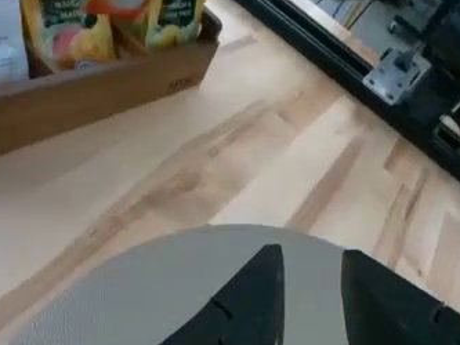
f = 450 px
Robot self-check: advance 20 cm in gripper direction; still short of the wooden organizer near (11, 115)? no
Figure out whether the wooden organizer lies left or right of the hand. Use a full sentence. To center on the wooden organizer, the arm must translate left.
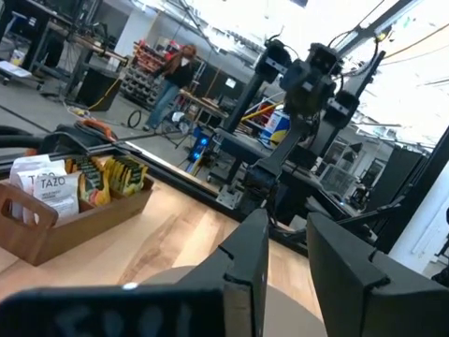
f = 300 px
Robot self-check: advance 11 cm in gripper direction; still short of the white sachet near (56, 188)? yes
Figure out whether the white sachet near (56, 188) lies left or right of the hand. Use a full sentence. To center on the white sachet near (56, 188), the arm must translate left.
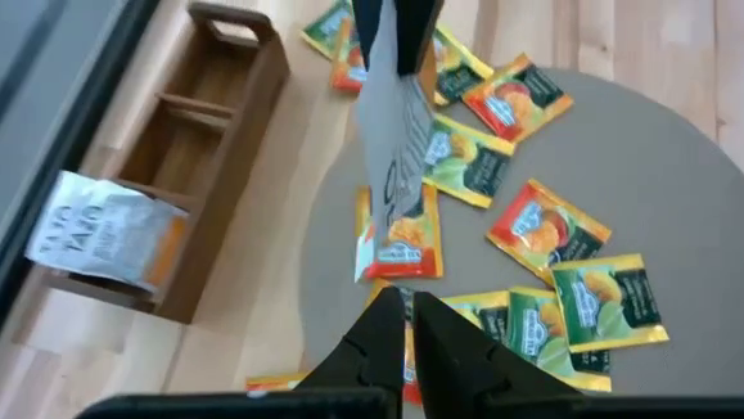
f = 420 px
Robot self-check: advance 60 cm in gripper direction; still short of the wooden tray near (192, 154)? no
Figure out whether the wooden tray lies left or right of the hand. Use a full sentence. To center on the wooden tray, the arm must translate left.
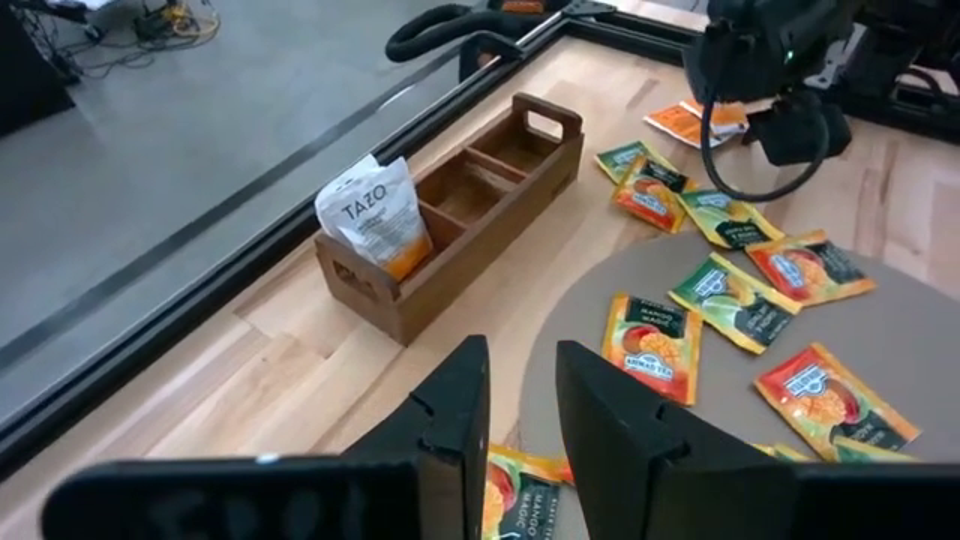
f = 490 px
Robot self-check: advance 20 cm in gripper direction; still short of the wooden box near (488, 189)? yes
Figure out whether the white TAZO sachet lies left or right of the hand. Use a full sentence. To center on the white TAZO sachet, the arm must translate left.
